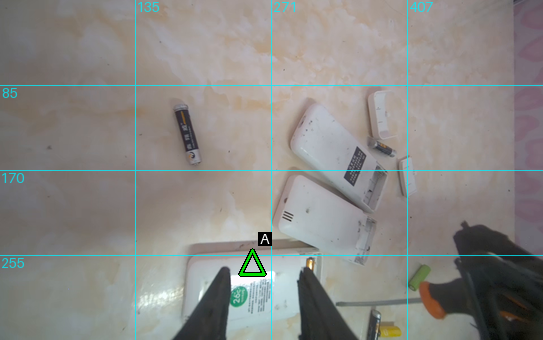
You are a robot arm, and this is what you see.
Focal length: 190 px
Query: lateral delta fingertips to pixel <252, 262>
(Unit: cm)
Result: left: 0.8
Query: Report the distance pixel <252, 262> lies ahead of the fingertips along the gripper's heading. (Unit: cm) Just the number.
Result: 4.7
